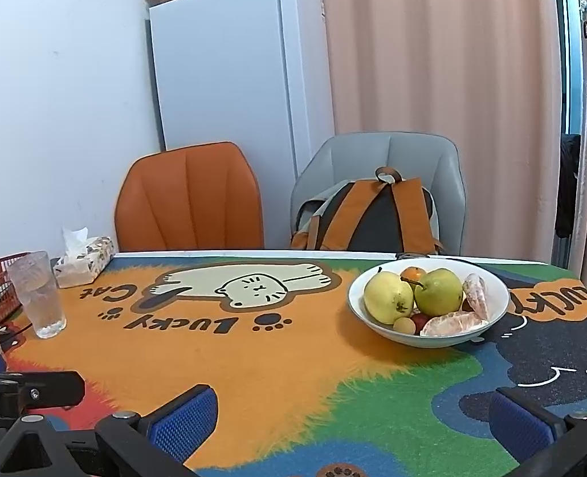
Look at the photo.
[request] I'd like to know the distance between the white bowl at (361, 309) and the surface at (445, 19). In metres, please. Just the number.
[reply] 1.44
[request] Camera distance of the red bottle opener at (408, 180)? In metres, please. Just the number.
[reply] Red bottle opener not found
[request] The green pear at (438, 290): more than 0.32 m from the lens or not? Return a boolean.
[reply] True
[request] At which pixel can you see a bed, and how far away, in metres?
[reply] Bed not found
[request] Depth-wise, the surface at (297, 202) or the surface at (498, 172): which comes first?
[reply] surface at (297, 202)
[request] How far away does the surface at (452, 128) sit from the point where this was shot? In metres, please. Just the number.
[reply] 1.60
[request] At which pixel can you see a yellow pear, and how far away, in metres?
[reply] (387, 298), 0.48 m
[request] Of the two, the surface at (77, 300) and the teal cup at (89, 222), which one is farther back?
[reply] Teal cup not visible
